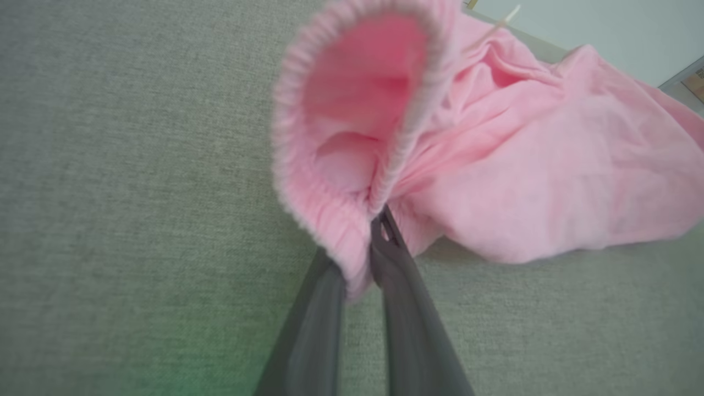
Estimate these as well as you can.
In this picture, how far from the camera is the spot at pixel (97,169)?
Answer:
Depth: 9.7 cm.
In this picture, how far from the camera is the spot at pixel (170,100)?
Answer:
Depth: 11.6 cm.
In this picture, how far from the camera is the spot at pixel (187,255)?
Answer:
Depth: 9.4 cm.
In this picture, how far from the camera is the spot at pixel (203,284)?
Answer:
Depth: 9.2 cm.
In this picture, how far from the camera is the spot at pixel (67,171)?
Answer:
Depth: 9.3 cm.
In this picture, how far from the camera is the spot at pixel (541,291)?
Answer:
Depth: 13.2 cm.
